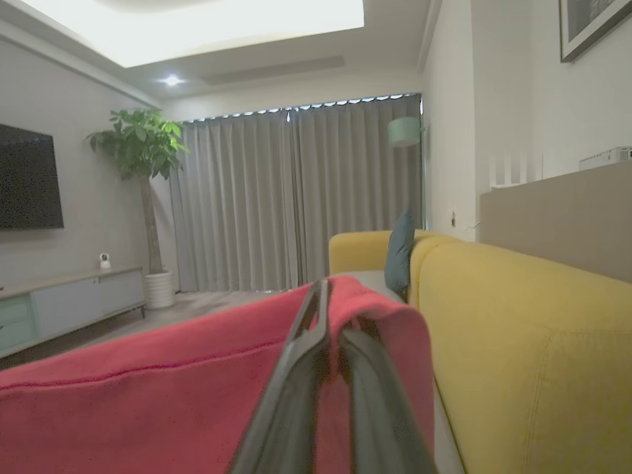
Query: Distance of the point at <116, 198> from the lens, in m? Round it. Digits only.
Result: 3.3
Query: From where the camera is, is the point at <92, 306> the more distant one compared to the point at <401, 194>? Yes or no?
Result: no
Query: What is the true 3D distance from the point at <116, 198> to the point at <92, 306>, in m? Round it. Digits only.
Result: 1.2
Query: For this image, determine the depth of the point at <25, 145>. Use m. Round it. Digits only.
Result: 2.4
Query: If you measured from the camera, how much farther would the point at <388, 215> be than the point at <623, 156>, in m? Round it. Digits only.
Result: 2.9
Query: What distance separates the point at <401, 194> from the point at <388, 215>, in m? Round it. Digits only.
Result: 0.3
Query: how far is the point at <623, 156> from the point at <367, 70> in real life
Use m. Round it. Digits only.
Result: 3.3
Query: what depth is the point at <367, 70> at
Use m. Round it. Digits only.
Result: 3.6
